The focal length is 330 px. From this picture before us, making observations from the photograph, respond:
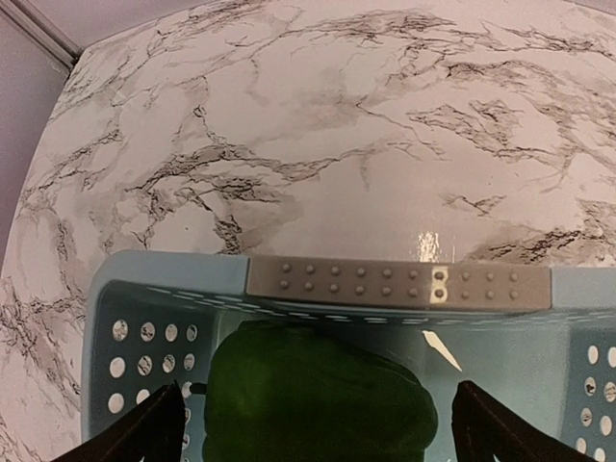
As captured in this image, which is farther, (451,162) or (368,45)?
(368,45)

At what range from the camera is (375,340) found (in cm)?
15.0

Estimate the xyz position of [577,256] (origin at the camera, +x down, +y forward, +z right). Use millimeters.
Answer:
(10, 137, 144)

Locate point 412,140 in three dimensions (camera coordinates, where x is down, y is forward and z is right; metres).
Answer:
(-0.056, 0.175, 0.056)

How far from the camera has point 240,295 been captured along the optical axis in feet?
0.284

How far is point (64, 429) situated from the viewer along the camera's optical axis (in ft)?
0.591

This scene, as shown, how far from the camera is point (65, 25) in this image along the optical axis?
0.296 m

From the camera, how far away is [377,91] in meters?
0.189

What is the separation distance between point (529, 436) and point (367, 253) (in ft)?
0.391

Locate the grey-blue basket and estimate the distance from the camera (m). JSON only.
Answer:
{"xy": [395, 285], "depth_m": 0.076}

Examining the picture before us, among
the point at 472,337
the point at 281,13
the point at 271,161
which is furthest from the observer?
the point at 281,13

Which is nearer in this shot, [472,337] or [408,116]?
[472,337]

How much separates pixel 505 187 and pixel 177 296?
17.0cm

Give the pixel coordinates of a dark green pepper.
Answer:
(318, 395)

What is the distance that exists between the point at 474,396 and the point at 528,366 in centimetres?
7.9

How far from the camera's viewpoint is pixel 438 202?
16.3cm

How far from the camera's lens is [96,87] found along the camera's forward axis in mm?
271

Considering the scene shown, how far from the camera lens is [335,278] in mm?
79

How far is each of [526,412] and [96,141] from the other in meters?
0.370
